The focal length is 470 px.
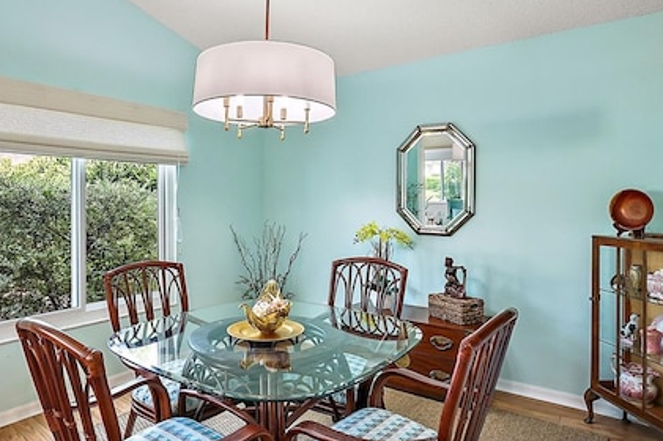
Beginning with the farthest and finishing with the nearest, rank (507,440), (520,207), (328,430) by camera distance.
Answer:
1. (520,207)
2. (507,440)
3. (328,430)

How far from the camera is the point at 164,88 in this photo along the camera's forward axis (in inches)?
136

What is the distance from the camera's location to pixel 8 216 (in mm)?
2705

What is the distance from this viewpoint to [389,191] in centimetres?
378

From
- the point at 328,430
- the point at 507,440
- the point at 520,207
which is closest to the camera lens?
the point at 328,430

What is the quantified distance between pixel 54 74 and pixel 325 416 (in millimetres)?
2666

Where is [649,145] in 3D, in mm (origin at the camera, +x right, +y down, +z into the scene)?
(1794, -428, 2883)

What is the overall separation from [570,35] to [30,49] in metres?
3.28

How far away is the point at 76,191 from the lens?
9.89 feet

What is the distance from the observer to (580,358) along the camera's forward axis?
3.11 m

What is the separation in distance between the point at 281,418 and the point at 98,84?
2512 mm

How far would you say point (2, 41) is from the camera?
2527mm

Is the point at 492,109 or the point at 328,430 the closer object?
the point at 328,430

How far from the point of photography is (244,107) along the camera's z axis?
228cm

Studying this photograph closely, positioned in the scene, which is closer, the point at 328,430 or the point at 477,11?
the point at 328,430

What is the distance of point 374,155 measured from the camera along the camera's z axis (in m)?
3.85

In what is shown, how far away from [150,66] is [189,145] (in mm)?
658

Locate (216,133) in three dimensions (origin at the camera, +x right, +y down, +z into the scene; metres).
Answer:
(-0.98, -0.74, 3.93)

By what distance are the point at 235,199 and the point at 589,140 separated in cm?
268

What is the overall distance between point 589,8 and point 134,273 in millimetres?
2999

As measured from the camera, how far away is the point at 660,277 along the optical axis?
2489 millimetres

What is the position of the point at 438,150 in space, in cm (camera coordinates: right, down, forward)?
(77, -51, 355)

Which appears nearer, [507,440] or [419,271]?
[507,440]
